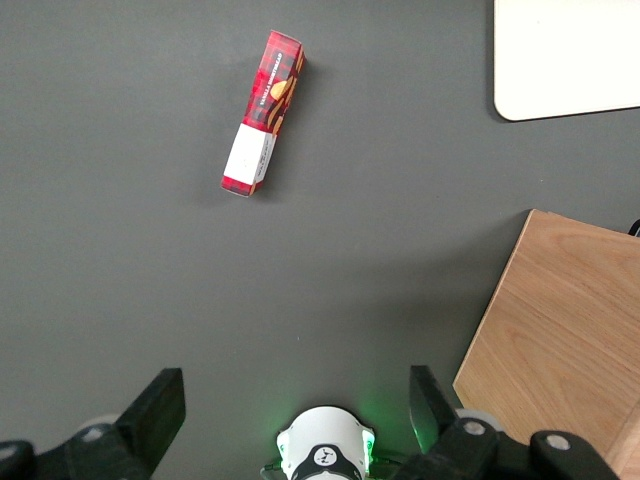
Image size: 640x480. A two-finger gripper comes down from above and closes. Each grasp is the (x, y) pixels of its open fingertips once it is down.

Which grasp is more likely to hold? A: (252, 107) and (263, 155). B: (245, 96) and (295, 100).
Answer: B

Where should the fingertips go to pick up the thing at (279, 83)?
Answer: [[241, 110], [282, 126]]

